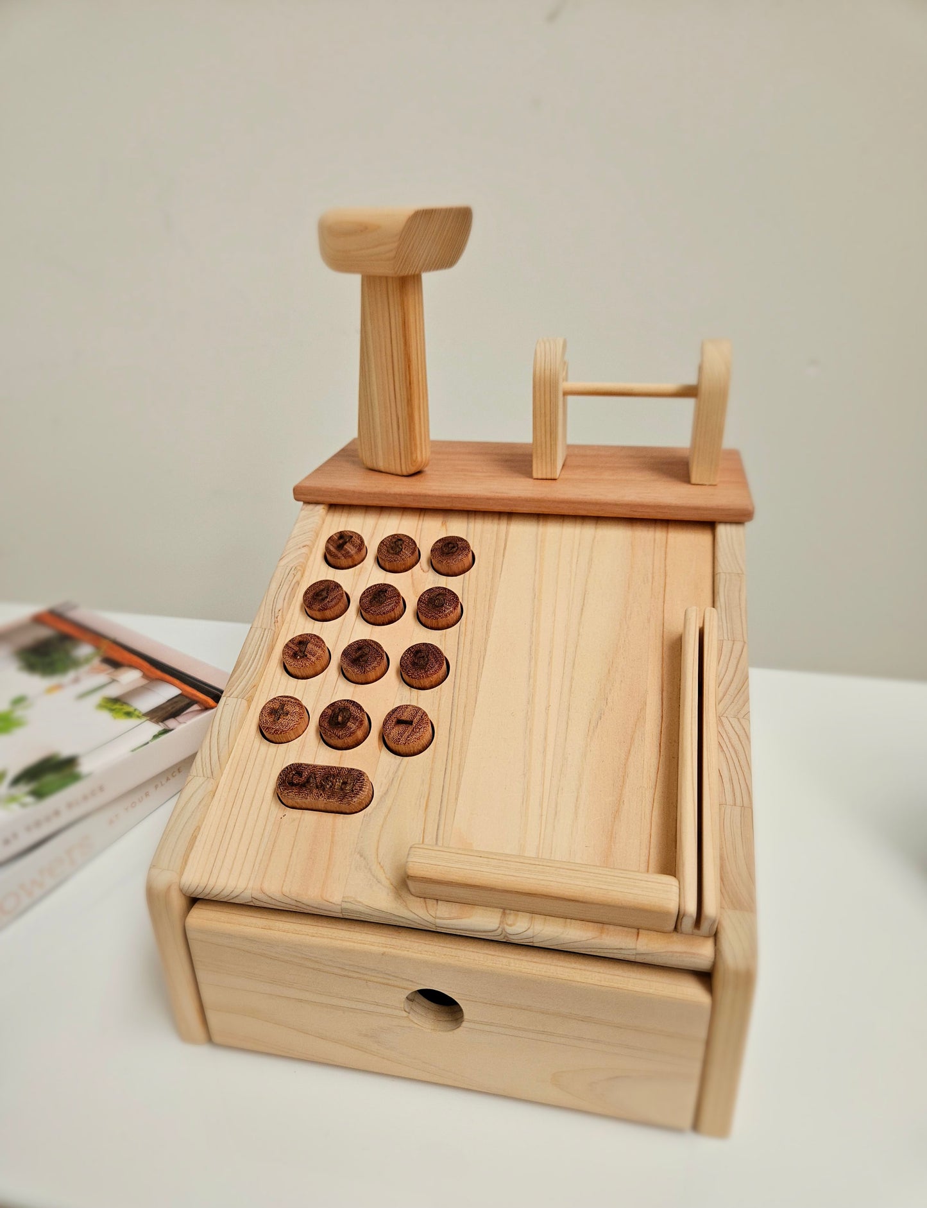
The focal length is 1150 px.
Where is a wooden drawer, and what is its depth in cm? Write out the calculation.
Position in the image: (454, 1010)
Edges: (193, 963), (704, 1054)
Apparent size = sqrt((704 - 193)^2 + (1054 - 963)^2) = 519 px
Actual size ≈ 18.1 cm
Distance from the camera = focal length * actual size / apparent size = 1150 * 18.1 / 519 = 40.1 cm
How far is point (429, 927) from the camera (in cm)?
39.2
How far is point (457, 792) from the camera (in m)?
0.42
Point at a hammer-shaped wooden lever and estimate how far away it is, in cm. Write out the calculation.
Position in the image: (394, 319)
Edges: (394, 210), (394, 471)
Apparent size = 471 - 210 = 261 px
Actual size ≈ 11.1 cm
Distance from the camera = focal length * actual size / apparent size = 1150 * 11.1 / 261 = 48.9 cm
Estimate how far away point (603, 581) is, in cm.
47.6
